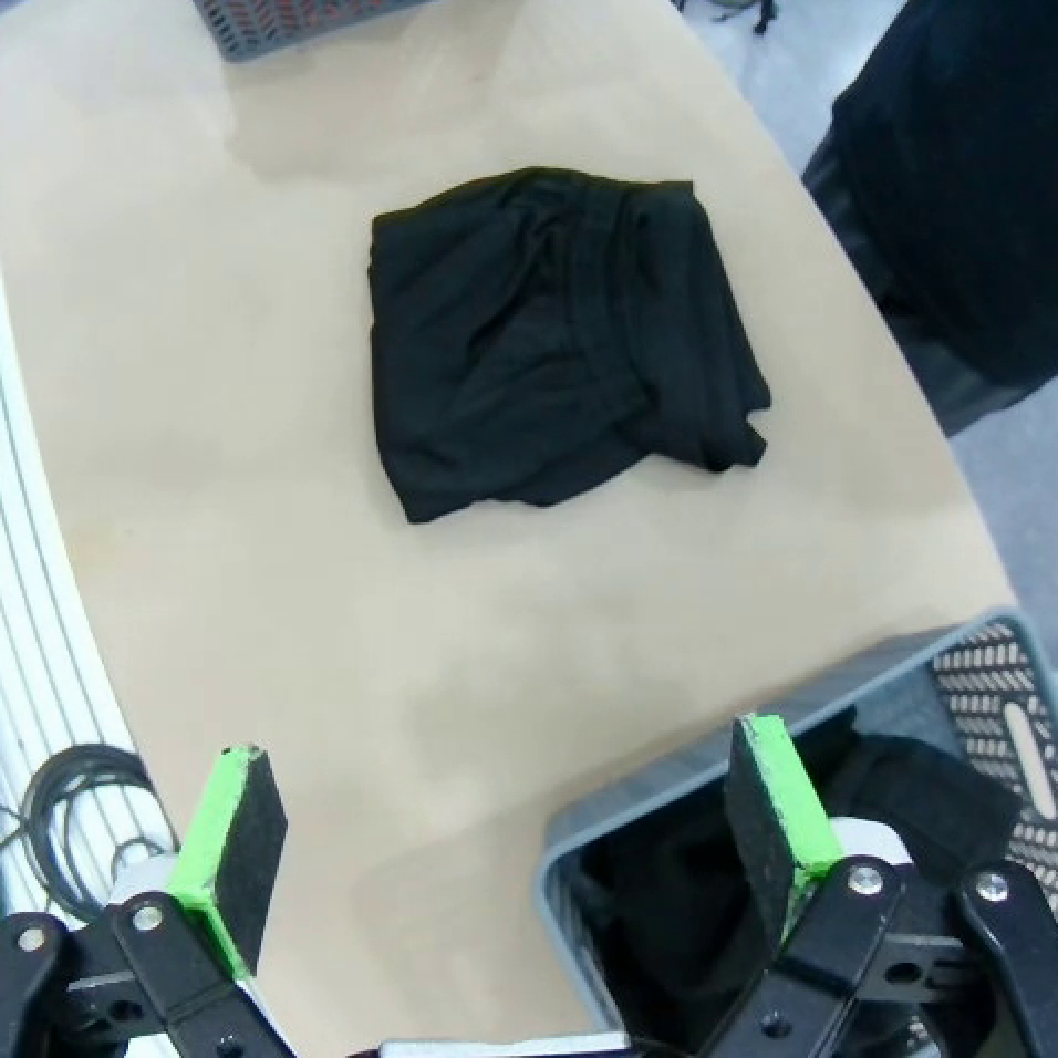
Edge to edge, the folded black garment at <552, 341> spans 24.2 centimetres.
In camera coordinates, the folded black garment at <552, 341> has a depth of 48.2 centimetres.
